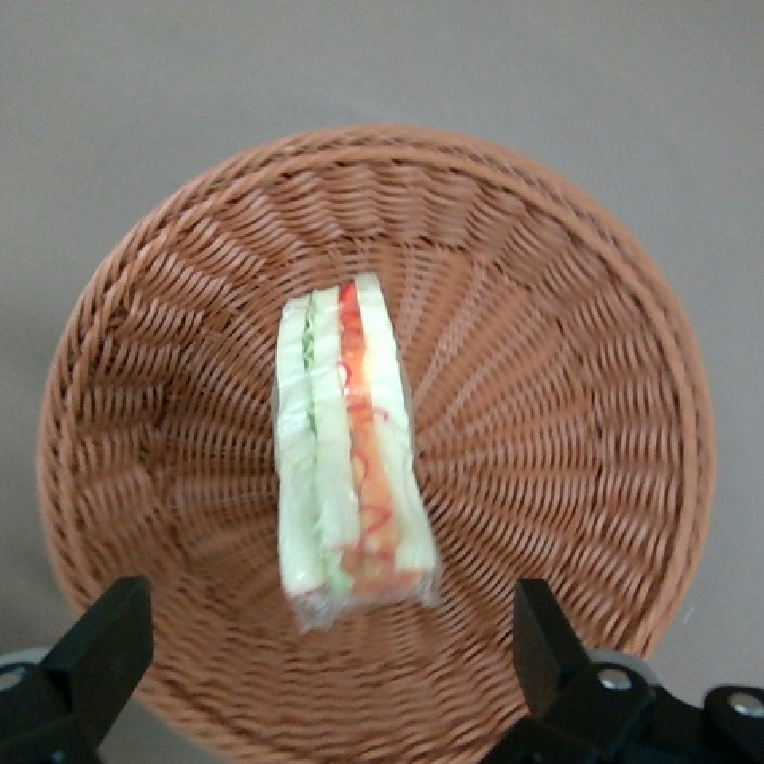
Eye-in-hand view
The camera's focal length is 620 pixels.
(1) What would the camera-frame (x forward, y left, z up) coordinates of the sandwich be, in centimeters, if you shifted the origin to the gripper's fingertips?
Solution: 5.1, -0.1, 3.0
